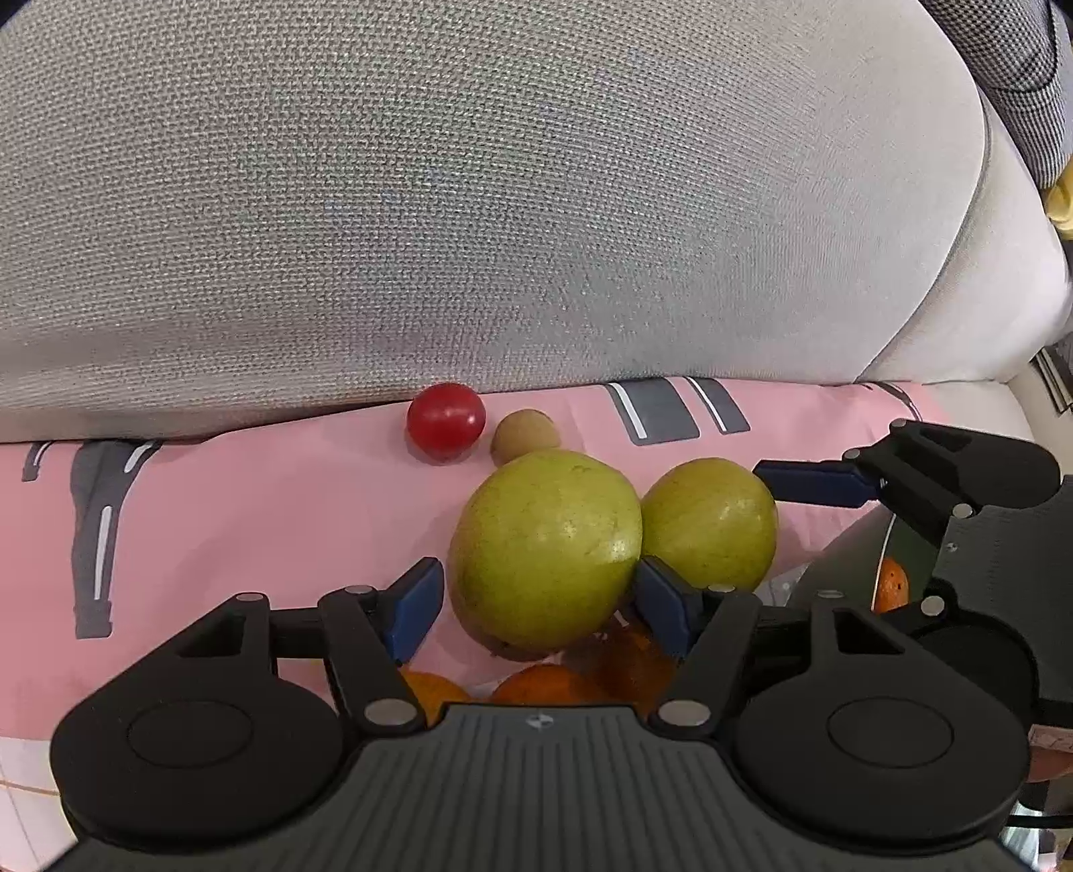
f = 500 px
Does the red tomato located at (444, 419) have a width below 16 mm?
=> No.
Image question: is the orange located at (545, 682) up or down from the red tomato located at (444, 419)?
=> Down.
